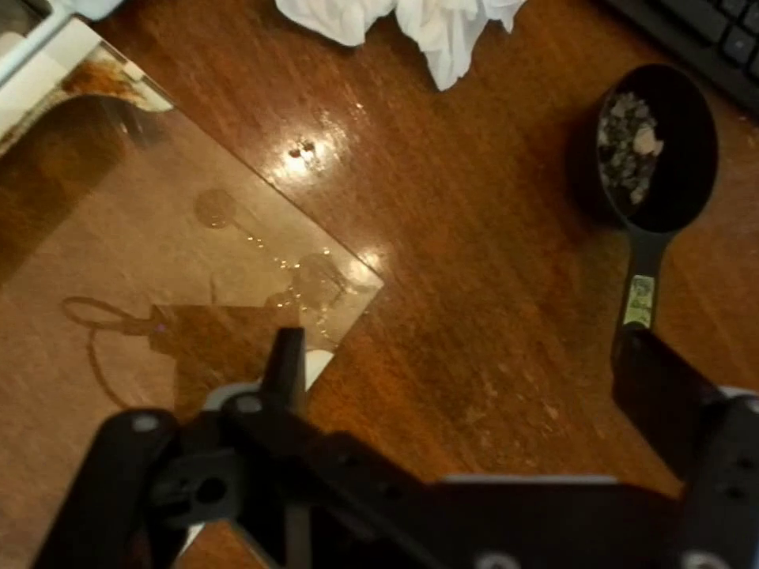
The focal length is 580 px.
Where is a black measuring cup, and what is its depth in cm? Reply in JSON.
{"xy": [651, 220], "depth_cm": 33.3}
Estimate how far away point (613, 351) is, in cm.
34.6
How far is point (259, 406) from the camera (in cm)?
11.5
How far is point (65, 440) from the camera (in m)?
0.264
